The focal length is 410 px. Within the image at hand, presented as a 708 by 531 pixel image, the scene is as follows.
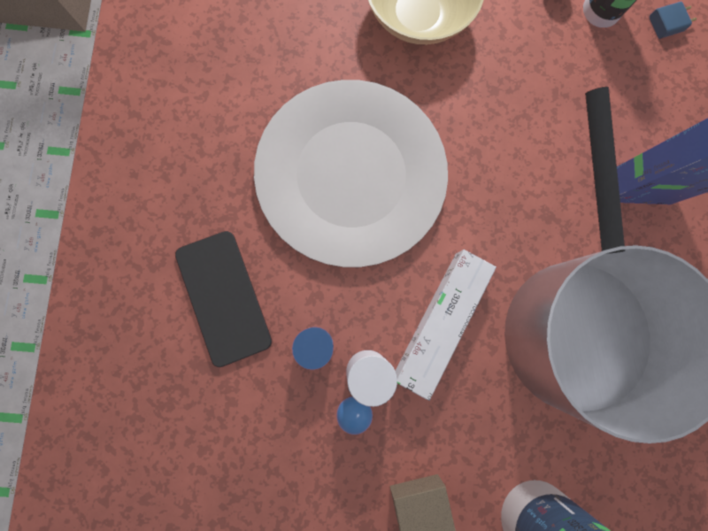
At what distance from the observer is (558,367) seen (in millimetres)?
527

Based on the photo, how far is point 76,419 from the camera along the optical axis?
0.500 metres

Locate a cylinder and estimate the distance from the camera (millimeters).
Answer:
[371,378], 448 millimeters

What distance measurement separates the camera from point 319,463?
1.658ft

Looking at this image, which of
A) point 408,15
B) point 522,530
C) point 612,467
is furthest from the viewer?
point 408,15

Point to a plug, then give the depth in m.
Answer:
(671,19), 0.578 m

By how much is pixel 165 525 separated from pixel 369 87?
0.603m

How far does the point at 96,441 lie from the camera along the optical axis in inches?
19.61

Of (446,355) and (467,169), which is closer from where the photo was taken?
(446,355)

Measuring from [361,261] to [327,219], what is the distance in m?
0.072

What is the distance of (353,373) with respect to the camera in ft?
1.469

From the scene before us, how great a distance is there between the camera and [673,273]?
0.461 meters

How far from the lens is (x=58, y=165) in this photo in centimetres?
130.1

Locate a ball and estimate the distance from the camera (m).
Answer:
(354,416), 0.472 m

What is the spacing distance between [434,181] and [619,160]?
10.48 inches

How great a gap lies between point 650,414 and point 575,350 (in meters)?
0.101

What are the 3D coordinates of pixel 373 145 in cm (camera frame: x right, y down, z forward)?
(2.6, -16.1, 55.3)

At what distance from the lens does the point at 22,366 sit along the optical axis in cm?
122.4

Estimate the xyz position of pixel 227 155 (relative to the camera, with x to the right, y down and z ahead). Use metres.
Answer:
(-0.168, -0.147, 0.548)
